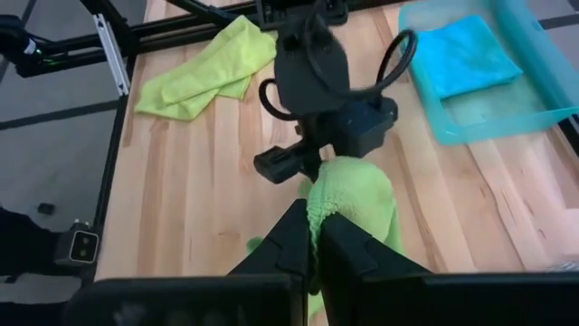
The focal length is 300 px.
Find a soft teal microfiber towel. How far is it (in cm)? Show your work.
Pixel: (469, 64)
Edge pixels: (426, 70), (500, 45)
Apparent size = √((500 − 426)² + (70 − 45)²) = 78 px
Actual size ≈ 13.4 cm
Depth = focal length × actual size / apparent size = 300 × 13.4 / 78 = 51.5 cm
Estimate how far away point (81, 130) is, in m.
1.650
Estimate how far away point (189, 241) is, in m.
0.444
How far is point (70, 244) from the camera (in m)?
0.412
